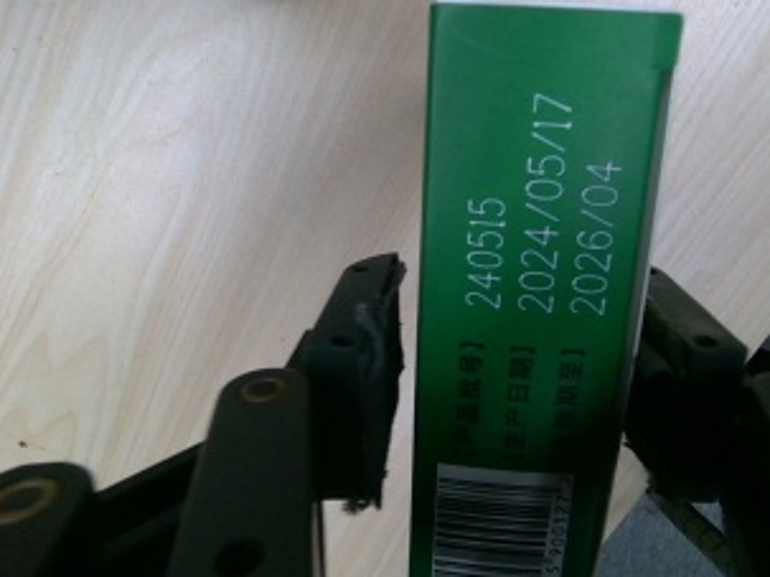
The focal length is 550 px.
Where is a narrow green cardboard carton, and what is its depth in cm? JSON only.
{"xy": [552, 74], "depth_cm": 6.6}
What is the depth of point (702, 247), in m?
0.212
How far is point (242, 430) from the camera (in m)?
0.064
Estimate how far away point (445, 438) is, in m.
0.082
